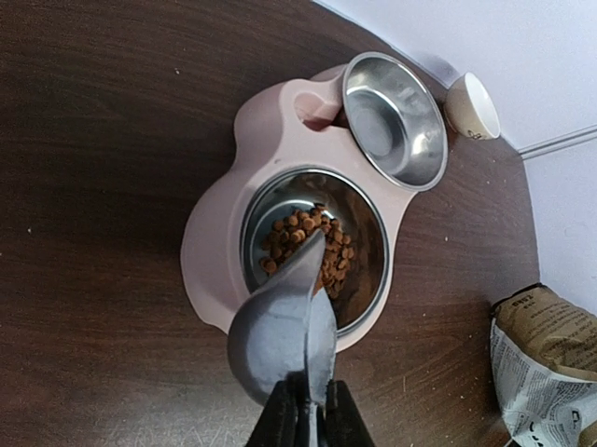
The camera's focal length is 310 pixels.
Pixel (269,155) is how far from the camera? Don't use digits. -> Twenty centimetres
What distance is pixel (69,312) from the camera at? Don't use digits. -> Fifteen centimetres
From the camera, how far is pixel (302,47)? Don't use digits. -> Thirty centimetres
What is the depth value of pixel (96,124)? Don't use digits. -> Eighteen centimetres
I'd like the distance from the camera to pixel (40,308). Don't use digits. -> Fourteen centimetres
